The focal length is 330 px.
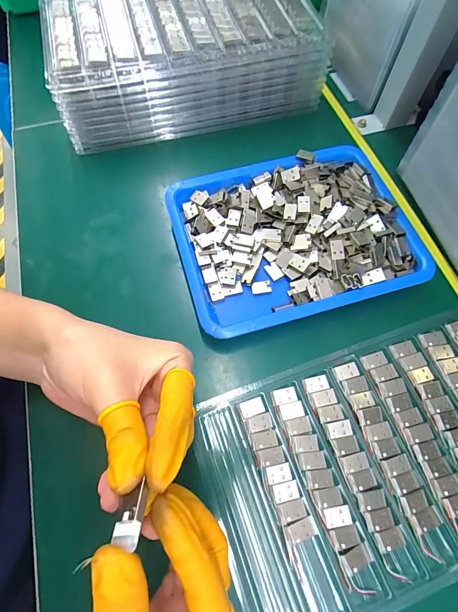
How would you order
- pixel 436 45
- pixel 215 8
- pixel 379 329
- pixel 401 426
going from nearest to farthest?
pixel 401 426, pixel 379 329, pixel 436 45, pixel 215 8

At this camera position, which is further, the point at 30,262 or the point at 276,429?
the point at 30,262

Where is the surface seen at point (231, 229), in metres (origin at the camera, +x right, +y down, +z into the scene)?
(0.003, -0.074, 0.321)

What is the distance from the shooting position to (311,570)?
8.80 inches

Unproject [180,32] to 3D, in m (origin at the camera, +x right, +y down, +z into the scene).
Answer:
(-0.053, -0.295, 0.357)

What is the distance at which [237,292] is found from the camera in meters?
0.307

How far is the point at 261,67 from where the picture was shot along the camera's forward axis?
1.175 feet

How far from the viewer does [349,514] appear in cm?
23.2

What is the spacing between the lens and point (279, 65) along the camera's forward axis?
1.178ft

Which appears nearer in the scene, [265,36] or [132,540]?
[132,540]

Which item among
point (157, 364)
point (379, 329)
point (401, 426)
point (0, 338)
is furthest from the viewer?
point (379, 329)

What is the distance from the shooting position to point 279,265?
314 millimetres

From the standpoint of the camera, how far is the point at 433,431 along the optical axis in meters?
0.255

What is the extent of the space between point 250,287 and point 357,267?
9.5 cm

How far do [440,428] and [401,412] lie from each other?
30 mm

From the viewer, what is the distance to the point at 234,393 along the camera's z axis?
0.890 ft

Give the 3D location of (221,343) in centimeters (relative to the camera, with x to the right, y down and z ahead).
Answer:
(-0.6, 3.2, 28.0)

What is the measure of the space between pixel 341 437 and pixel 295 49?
38.6 centimetres

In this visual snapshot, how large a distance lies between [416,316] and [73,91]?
1.317ft

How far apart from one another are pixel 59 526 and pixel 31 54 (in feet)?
2.125

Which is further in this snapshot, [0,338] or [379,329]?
[379,329]

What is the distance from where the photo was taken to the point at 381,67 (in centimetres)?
37.1

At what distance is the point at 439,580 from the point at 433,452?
0.258 ft
